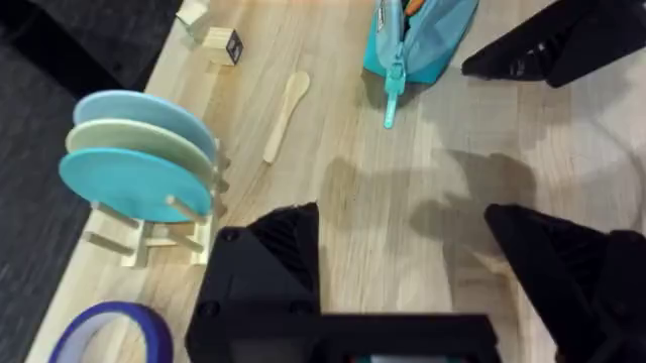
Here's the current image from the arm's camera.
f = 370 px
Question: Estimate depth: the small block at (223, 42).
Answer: approximately 40.3 cm

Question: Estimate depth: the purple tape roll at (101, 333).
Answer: approximately 32.8 cm

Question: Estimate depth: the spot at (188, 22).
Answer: approximately 42.5 cm

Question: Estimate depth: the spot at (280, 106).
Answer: approximately 39.3 cm

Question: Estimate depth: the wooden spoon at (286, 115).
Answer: approximately 38.2 cm

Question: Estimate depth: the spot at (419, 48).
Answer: approximately 33.0 cm

